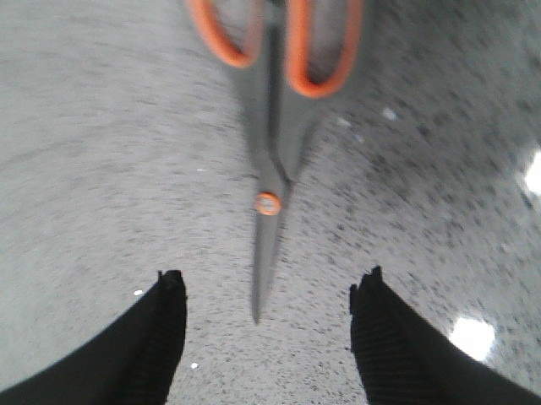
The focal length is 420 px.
Could you tell me how far to the left or right the scissors at x=281, y=99 is from the fingers?
Estimate: 0.006 meters to the right.
Measured only along the gripper's pointing direction, how far away from the fingertips is the scissors at x=281, y=99?
Roughly 0.074 meters ahead of the tips.
